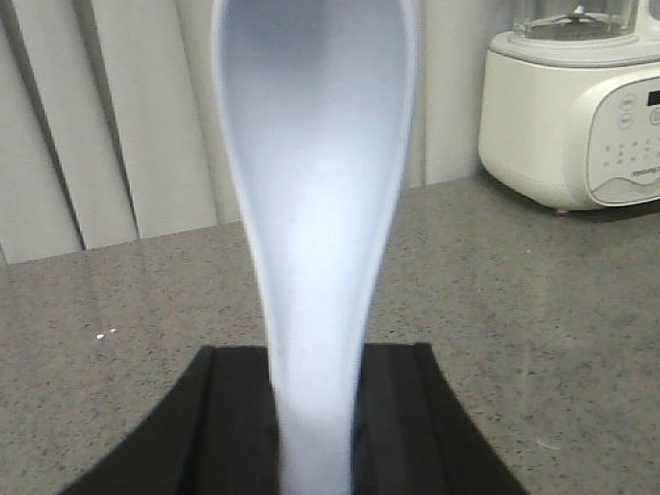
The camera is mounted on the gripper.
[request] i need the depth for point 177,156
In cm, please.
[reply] 71.2 cm
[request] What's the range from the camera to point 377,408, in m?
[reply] 0.096 m
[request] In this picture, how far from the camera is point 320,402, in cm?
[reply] 10.3 cm
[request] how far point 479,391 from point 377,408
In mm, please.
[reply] 410 mm
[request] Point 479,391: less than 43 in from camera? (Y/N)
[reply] Y
